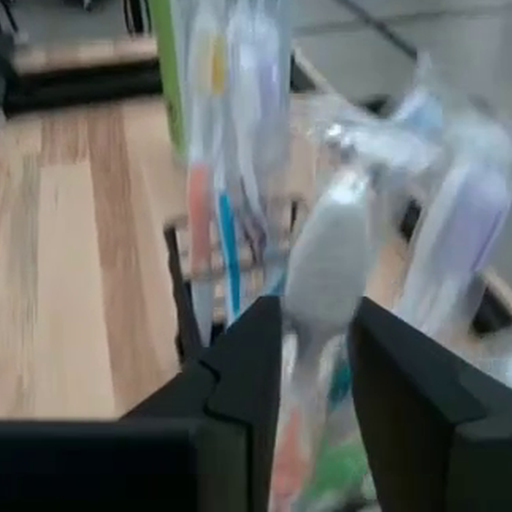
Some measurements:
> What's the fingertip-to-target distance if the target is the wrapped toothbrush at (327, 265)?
1.7 centimetres
